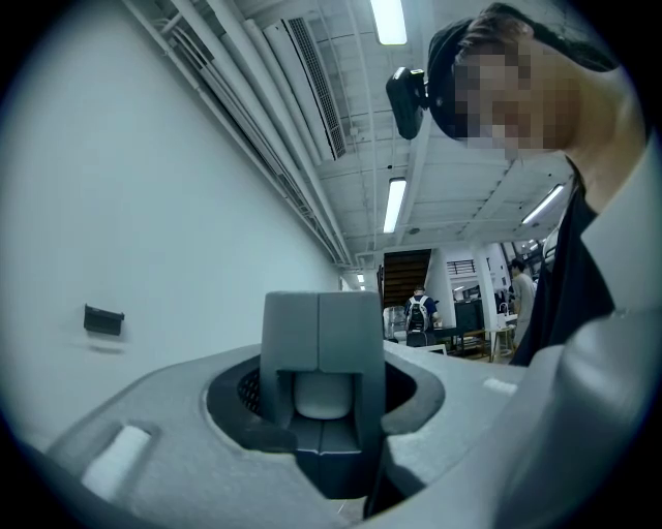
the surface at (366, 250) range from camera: 3.90m
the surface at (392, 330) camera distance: 3.69m
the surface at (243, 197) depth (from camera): 1.23m
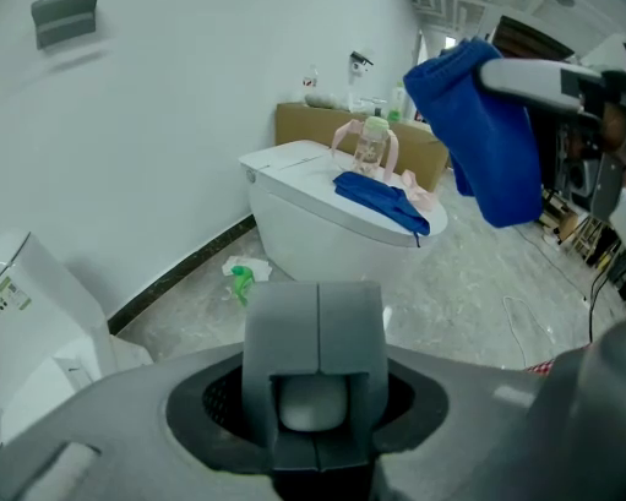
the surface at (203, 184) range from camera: 0.72m
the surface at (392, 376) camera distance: 0.07m
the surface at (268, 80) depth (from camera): 0.68m
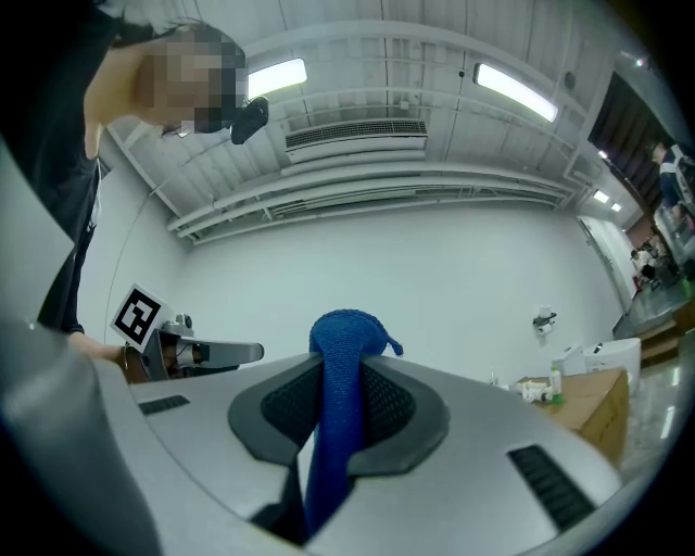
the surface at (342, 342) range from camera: 0.10m
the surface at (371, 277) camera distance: 1.39m
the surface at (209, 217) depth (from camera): 1.66m
